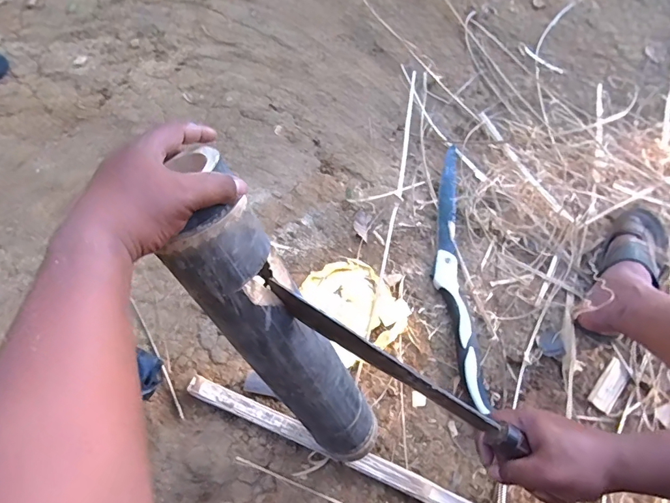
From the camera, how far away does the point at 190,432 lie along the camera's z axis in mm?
660

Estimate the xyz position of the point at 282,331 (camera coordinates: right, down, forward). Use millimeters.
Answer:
(-51, 78, 423)

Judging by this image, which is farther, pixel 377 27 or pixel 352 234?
pixel 377 27

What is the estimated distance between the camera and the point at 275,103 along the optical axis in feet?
3.48

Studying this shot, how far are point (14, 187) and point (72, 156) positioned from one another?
0.13 metres

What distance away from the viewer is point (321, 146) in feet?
3.24

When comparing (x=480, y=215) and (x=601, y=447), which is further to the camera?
(x=480, y=215)

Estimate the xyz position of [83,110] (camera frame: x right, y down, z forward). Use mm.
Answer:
(-598, -335, 1034)

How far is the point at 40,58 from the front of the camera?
44.77 inches

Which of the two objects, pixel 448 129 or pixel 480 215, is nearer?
pixel 480 215

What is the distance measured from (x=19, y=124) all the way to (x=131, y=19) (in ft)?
1.64

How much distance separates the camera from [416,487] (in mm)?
626

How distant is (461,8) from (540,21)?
257mm

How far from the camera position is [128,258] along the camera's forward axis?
10.94 inches

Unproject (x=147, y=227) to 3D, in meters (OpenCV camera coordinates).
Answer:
(-0.121, -0.015, 0.282)

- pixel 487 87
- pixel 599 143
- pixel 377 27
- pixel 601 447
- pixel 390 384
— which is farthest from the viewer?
pixel 377 27

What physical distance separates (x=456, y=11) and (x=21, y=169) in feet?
4.08

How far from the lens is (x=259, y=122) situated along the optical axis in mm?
1022

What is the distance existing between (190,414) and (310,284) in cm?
28.6

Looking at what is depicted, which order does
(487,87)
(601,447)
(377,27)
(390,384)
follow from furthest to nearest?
(377,27)
(487,87)
(390,384)
(601,447)

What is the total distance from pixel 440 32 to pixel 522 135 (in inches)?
19.23

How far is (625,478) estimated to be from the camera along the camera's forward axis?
374 millimetres

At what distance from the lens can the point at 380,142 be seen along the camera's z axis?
1.00 m
